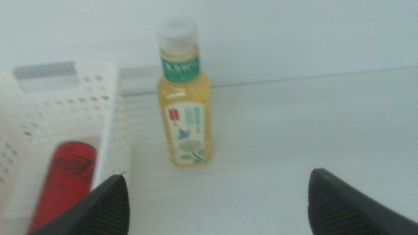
Would the hand remain short of the red can at (65, 182) following a 400 mm forward move along its axis? True or false? False
Are you pointing at the tea bottle at (184, 111) closely enough that the miss is under 30 mm? True or false? False
Relative to the gripper, how far over to the left or right is the red can at (65, 182)? Answer in a sentence. The side-to-side move that centers the gripper on the red can at (65, 182) is 165 mm left.
What's the approach-axis offset to the tea bottle at (184, 111) from the fingertips? Answer in a sentence. To be level with the tea bottle at (184, 111), the gripper must still advance 202 mm.
